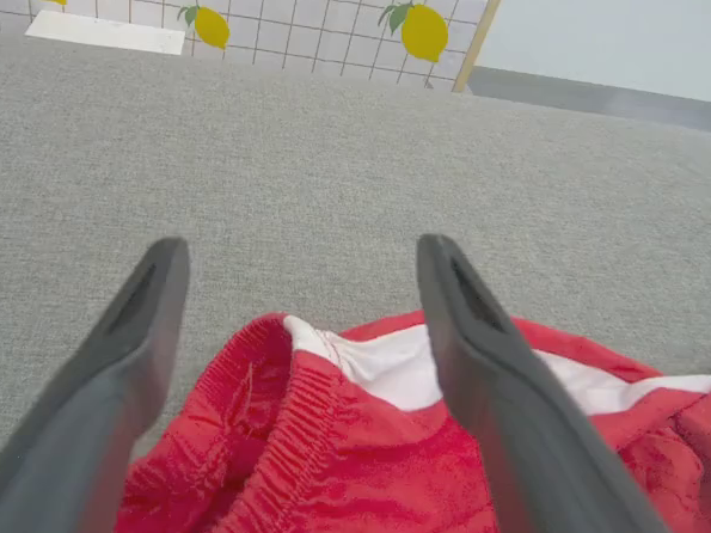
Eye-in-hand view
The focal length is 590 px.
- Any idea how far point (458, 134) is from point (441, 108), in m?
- ~0.042 metres
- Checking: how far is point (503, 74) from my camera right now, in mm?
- 1158 millimetres from the camera.
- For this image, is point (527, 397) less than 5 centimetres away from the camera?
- Nope.
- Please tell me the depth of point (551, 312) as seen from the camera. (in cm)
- 29.0 centimetres from the camera.
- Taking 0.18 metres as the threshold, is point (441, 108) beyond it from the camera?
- Yep.
